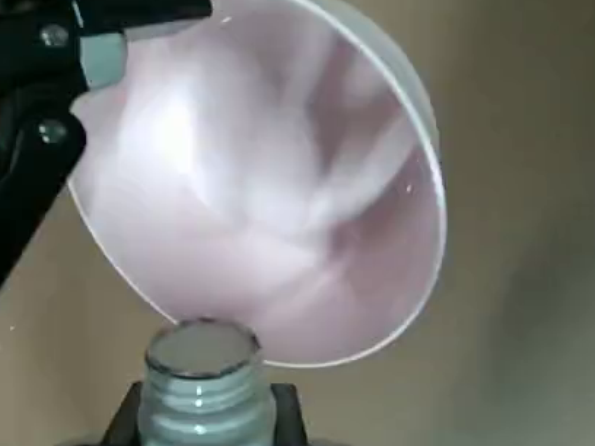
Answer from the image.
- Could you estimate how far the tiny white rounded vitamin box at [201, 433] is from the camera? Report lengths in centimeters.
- about 11.8 centimeters
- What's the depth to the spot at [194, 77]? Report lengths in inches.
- about 7.4 inches
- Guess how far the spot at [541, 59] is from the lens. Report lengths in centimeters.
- about 32.0 centimeters
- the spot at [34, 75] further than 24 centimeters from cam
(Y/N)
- N
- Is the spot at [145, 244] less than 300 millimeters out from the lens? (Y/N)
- Y
